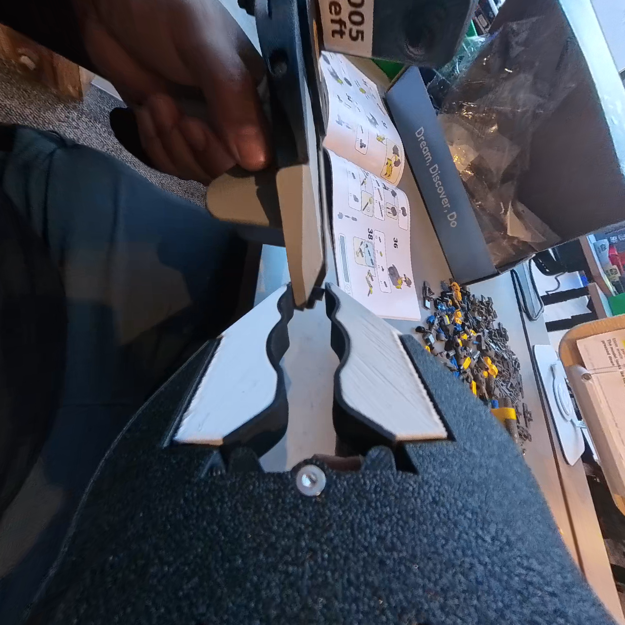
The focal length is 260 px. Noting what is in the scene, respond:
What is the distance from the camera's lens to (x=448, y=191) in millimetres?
367

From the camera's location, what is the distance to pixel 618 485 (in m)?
0.413

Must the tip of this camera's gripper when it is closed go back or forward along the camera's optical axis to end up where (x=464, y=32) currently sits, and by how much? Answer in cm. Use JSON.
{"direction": "back", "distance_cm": 1.8}

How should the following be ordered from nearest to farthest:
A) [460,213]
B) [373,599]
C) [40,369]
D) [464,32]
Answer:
1. [373,599]
2. [464,32]
3. [40,369]
4. [460,213]

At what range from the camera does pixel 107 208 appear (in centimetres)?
23.4

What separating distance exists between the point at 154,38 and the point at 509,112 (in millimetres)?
445

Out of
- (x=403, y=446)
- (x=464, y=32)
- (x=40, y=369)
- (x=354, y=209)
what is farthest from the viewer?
(x=354, y=209)

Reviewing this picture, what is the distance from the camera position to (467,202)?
0.354 metres

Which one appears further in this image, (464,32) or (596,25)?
(596,25)

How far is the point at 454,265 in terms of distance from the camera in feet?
1.271

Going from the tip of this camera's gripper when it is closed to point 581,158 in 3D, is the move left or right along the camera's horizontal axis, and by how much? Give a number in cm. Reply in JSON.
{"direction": "right", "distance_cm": 32.2}

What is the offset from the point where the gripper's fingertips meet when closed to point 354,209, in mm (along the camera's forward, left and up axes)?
(119, -43, 93)

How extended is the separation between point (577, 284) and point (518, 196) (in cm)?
195.3

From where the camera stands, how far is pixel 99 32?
131 millimetres

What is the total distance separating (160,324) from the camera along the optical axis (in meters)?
0.241

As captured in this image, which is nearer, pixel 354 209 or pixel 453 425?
pixel 453 425

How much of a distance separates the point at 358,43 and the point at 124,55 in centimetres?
12.7

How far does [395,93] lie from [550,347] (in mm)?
632

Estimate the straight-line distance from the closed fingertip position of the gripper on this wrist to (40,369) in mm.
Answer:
181

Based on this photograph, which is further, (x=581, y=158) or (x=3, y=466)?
(x=581, y=158)

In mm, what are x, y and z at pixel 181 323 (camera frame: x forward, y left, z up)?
(255, 128, -11)

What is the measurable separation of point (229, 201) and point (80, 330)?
16.4 cm

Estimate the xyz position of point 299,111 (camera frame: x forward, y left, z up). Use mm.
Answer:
(107, 5, 82)

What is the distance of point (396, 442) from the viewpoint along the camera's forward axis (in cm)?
6.3

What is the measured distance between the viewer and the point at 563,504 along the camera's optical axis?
425 mm

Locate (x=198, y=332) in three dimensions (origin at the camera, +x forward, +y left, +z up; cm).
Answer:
(26.8, 11.6, -2.0)

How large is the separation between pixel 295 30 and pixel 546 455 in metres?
0.624
